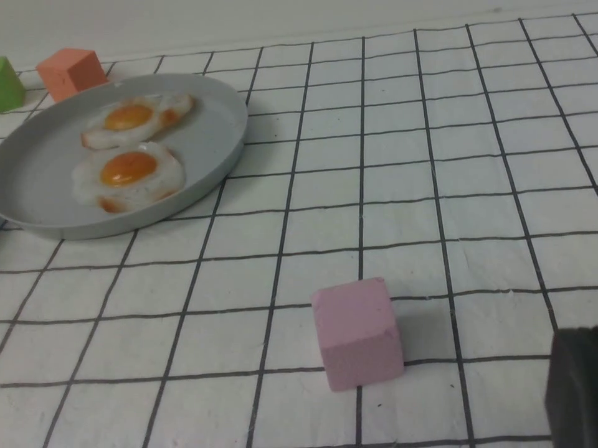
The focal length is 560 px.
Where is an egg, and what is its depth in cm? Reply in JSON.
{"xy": [127, 176], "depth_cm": 38.8}
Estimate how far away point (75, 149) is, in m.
0.43
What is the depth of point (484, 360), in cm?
26.4
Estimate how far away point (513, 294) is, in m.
0.29
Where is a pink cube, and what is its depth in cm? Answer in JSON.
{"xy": [354, 315], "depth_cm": 24.6}
